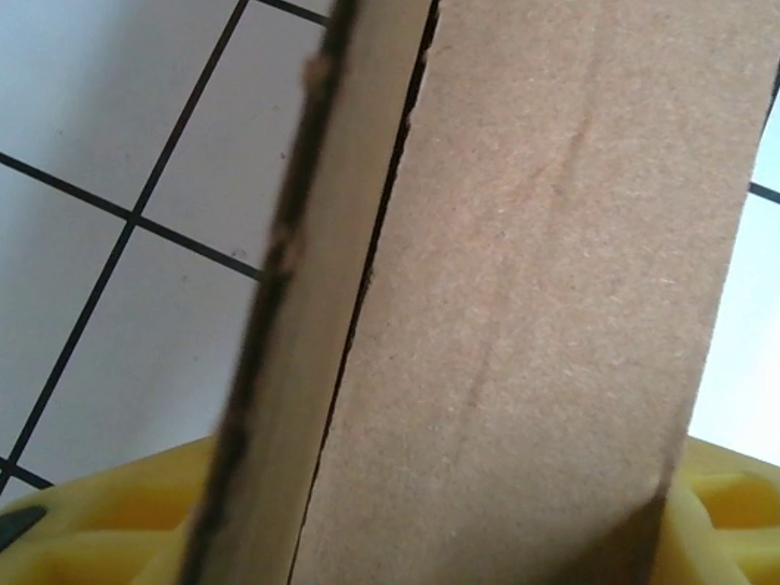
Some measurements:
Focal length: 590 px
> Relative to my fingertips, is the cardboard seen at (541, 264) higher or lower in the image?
Higher
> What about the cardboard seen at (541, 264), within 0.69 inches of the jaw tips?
No
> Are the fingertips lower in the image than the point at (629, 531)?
No
